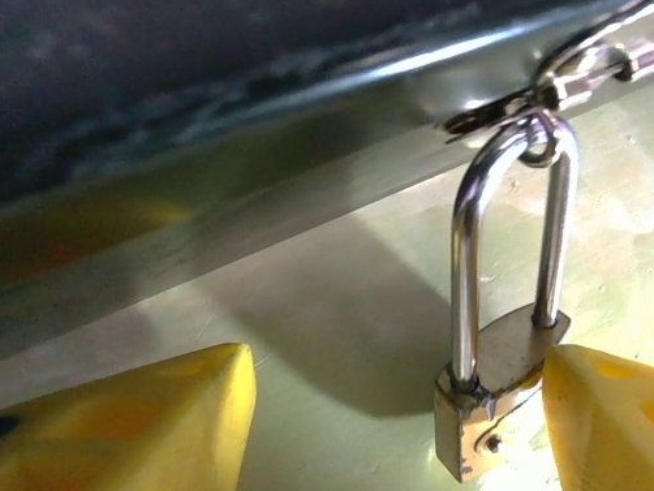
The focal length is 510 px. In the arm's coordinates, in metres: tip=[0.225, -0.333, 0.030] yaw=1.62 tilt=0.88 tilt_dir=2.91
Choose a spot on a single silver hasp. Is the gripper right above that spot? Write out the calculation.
Single silver hasp: pixel (601, 61)
Going straight down, the gripper lands at: (374, 339)
Error right in the image: about 0.001 m
Error up in the image: about 0.025 m
Image right, in the arm's axes = (cos(yaw), sin(yaw)) = (cos(1.62), sin(1.62)) = (-0.049, 0.999)
Image up, in the arm's axes = (-sin(yaw), cos(yaw)) = (-0.999, -0.049)
Move = error right * image right + error up * image up = 0.001 * (-0.049, 0.999) + 0.025 * (-0.999, -0.049) = (-0.025, 0.000) m
Goal = tip + move = (0.225, -0.333) + (-0.025, 0.000) = (0.200, -0.333) m
Length of the move = sqrt((-0.025)^2 + 0.000^2) = 0.025 m
Lined up (within 0.02 m)? 0.025 >= 0.02, so no
